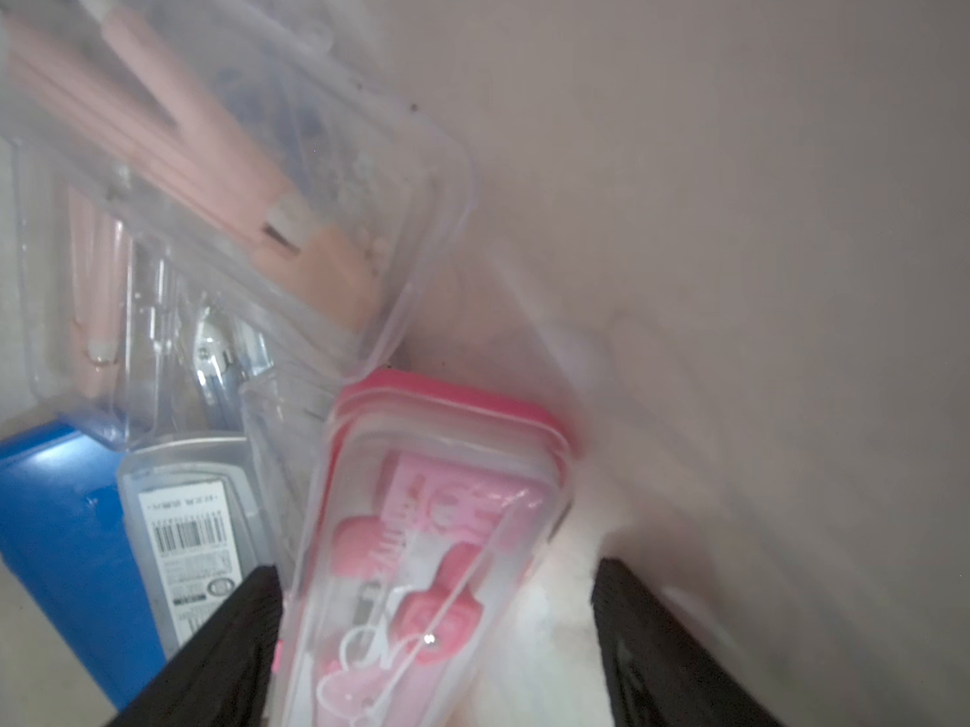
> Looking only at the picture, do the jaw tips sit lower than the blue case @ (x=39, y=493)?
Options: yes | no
yes
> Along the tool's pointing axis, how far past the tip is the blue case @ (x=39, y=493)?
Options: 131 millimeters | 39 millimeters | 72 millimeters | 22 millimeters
39 millimeters
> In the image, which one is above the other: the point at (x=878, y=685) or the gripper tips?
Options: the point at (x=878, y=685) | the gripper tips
the gripper tips
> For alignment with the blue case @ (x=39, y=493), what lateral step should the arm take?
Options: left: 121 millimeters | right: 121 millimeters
left: 121 millimeters
